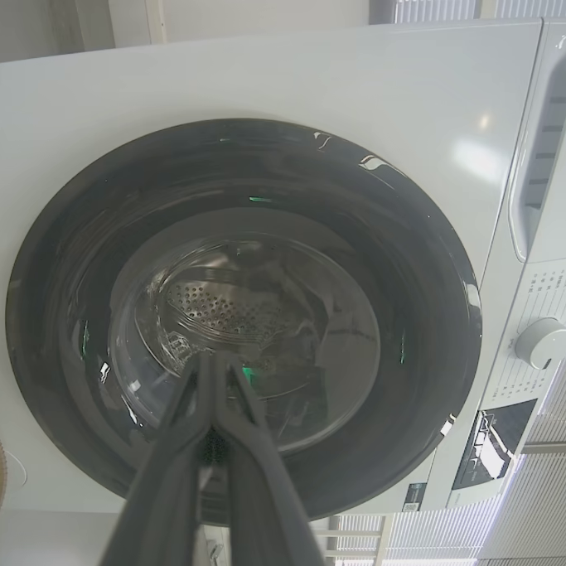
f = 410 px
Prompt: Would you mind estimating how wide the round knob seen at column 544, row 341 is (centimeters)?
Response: 5.4 cm.

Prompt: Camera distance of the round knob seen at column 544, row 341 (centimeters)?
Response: 42.0 cm.

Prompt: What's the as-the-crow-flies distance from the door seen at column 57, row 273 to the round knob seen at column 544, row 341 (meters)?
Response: 0.502 m.

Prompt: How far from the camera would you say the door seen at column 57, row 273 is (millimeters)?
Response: 385 mm.

